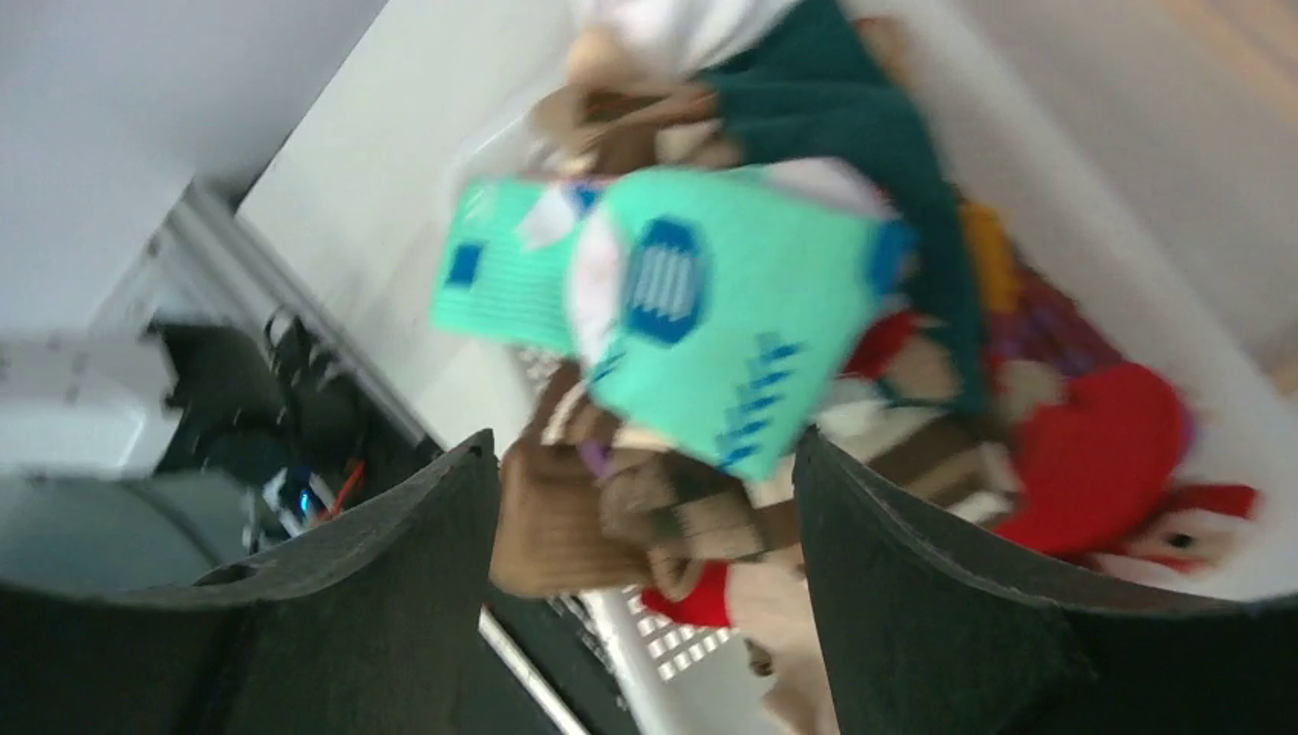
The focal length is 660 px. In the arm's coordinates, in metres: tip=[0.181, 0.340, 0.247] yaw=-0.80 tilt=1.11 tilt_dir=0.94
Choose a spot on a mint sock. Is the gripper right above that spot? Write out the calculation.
Mint sock: pixel (689, 307)
Spot straight below the gripper: (716, 457)
Offset right in the image ≈ -0.011 m
Offset up in the image ≈ 0.052 m
Image right, in the arm's axes = (cos(yaw), sin(yaw)) = (cos(-0.80), sin(-0.80)) = (0.697, -0.717)
Image up, in the arm's axes = (-sin(yaw), cos(yaw)) = (0.717, 0.697)
Move = offset right × image right + offset up × image up = -0.011 × (0.697, -0.717) + 0.052 × (0.717, 0.697) = (0.030, 0.044) m
Target = tip + move = (0.181, 0.340) + (0.030, 0.044) = (0.211, 0.384) m
Length of the move = √(0.030² + 0.044²) = 0.053 m
Lined up (within 0.02 m)? 0.053 ≥ 0.02, so no
